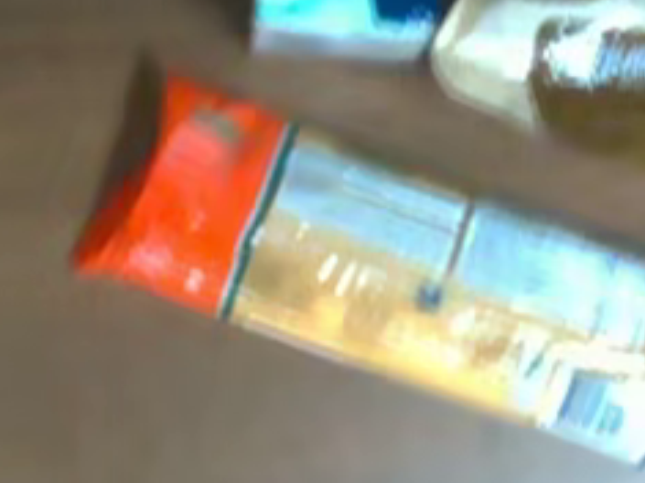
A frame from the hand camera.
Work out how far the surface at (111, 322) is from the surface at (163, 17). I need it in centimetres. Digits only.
14.0
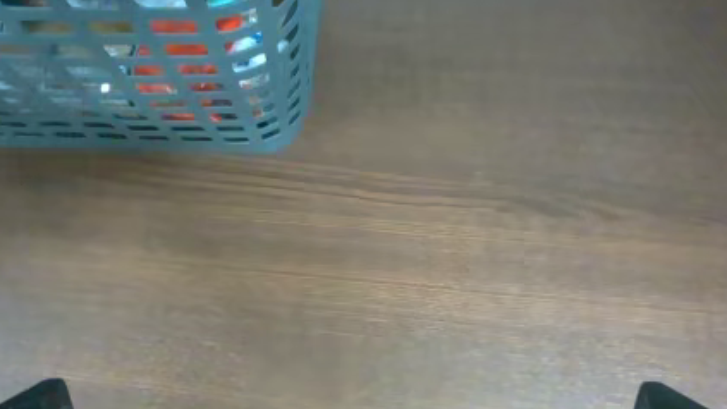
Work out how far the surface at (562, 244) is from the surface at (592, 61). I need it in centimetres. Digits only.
19.2
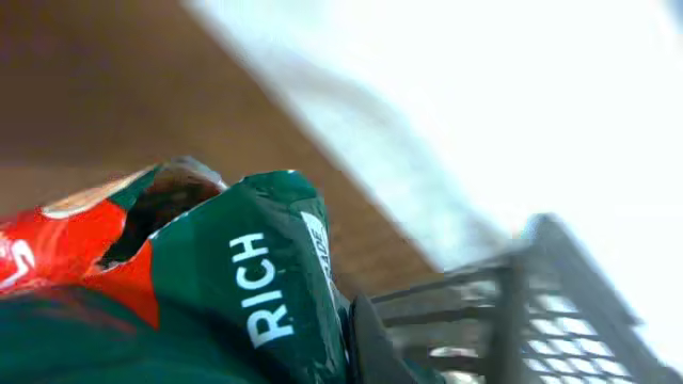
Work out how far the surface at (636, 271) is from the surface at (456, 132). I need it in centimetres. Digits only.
29.8
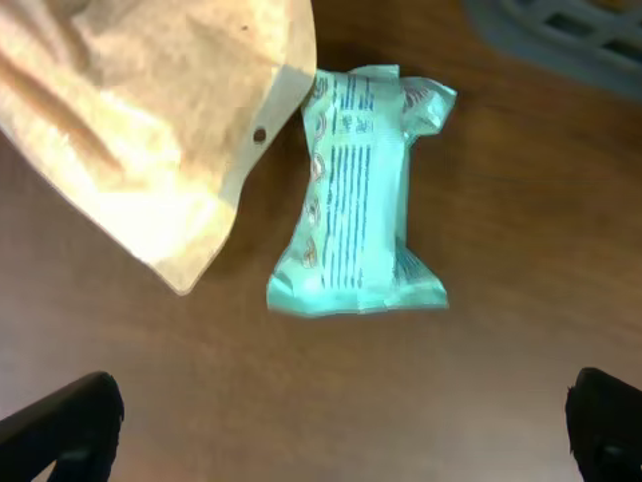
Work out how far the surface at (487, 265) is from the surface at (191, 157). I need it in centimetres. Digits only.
15.8
